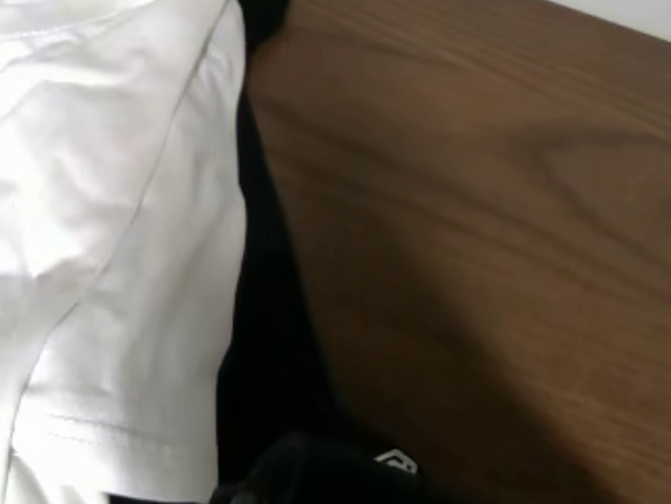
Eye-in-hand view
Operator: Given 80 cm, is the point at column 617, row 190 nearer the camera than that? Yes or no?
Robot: Yes
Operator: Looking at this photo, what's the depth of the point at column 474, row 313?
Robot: ~30.5 cm
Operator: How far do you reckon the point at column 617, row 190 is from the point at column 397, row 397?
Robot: ~15.7 cm
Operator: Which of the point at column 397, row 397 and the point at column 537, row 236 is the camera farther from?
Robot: The point at column 537, row 236
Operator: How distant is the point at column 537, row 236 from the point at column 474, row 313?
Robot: ~5.3 cm
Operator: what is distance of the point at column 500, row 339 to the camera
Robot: ~30.3 cm
